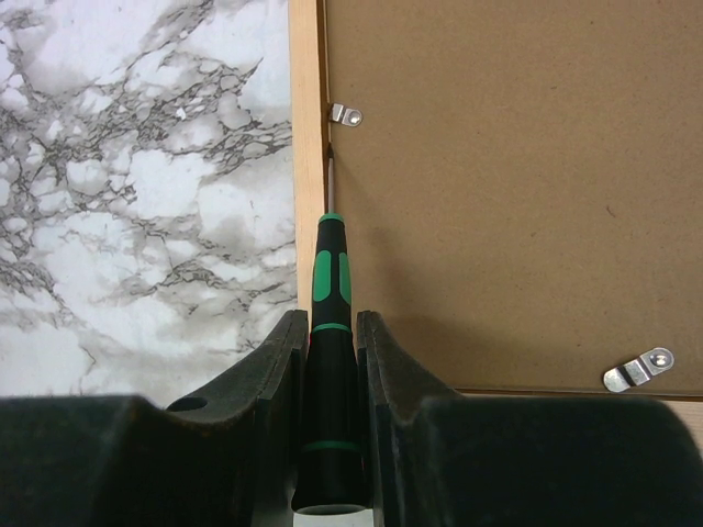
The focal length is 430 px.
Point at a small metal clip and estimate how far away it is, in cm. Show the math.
Location: (653, 362)
Edge pixels: (605, 387), (671, 354)
Span in pixels = √((671 - 605)² + (387 - 354)²) = 74 px
Real span ≈ 2.3 cm
Depth = focal length · real span / span in pixels = 430 · 2.3 / 74 = 13.4 cm
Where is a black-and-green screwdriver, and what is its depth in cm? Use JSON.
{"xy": [331, 463], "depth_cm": 9.7}
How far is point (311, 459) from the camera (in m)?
0.098
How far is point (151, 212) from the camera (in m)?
0.251
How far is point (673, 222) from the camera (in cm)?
14.3
